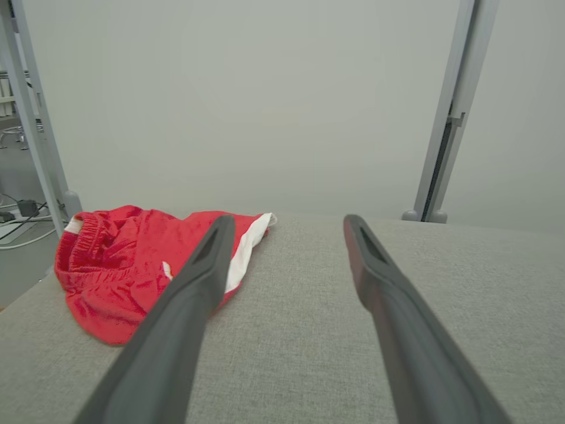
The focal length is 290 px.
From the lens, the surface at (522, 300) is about 27.7cm away.
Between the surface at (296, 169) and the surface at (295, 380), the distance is 64.4cm.
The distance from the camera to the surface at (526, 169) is 71.1cm.
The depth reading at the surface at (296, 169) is 80.3cm.
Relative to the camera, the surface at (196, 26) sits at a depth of 69.4cm.
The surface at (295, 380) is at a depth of 21.0cm.
